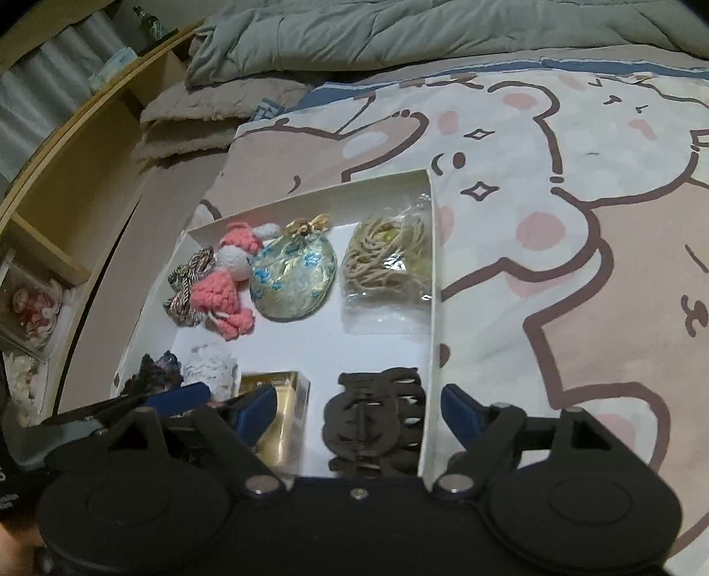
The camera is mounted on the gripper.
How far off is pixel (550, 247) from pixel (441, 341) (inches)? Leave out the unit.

4.7

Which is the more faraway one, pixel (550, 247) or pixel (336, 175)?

pixel (336, 175)

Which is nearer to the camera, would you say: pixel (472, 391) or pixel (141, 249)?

pixel (472, 391)

